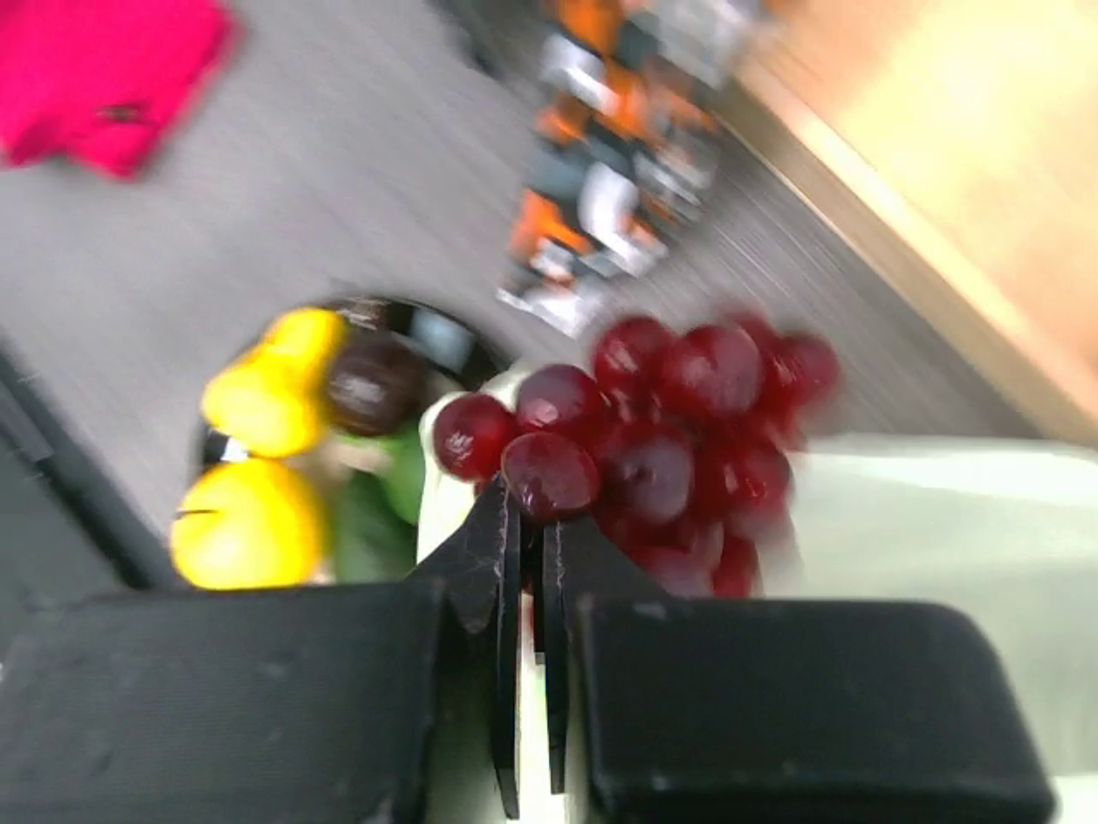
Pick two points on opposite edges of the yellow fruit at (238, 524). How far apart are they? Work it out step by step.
Real span ≈ 8.2 cm
Edge pixels: (173, 527), (327, 520)
Span in pixels = sqrt((327 - 173)^2 + (527 - 520)^2) = 154 px
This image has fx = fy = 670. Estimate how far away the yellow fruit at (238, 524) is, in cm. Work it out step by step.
Depth = focal length * real span / span in pixels = 670 * 8.2 / 154 = 35.7 cm
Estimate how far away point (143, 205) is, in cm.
46.0
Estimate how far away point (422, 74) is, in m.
0.44
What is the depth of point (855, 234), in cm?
39.0
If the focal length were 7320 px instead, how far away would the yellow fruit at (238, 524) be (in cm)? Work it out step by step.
Depth = focal length * real span / span in pixels = 7320 * 8.2 / 154 = 389.8 cm
